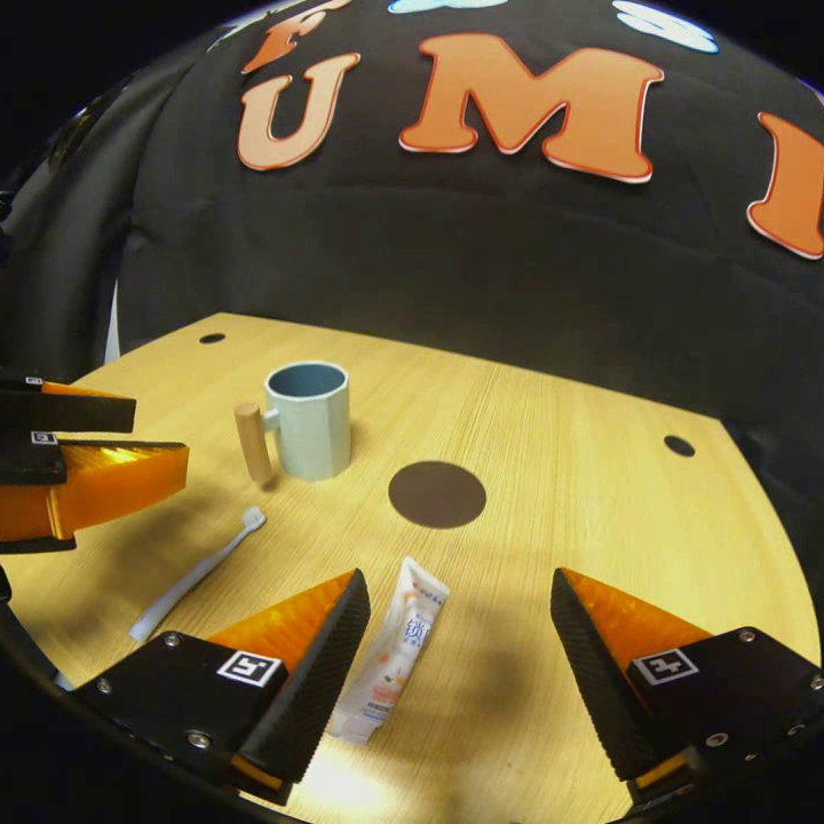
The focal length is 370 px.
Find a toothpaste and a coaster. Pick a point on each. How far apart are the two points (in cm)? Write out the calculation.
Toothpaste: pixel (393, 651), depth ≈ 17.3 cm
Coaster: pixel (437, 494), depth ≈ 32.2 cm
Offset in the image plane ≈ 8.1 cm
Depth offset = 32.2 - 17.3 = 14.9 cm
Total distance = sqrt(offset in the image plane^2 + depth offset^2) = sqrt(8.1^2 + 14.9^2) = 17.0 cm
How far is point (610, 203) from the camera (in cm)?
37.6
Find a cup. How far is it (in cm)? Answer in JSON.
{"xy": [307, 418], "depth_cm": 27.5}
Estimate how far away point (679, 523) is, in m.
0.315
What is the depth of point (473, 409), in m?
0.459
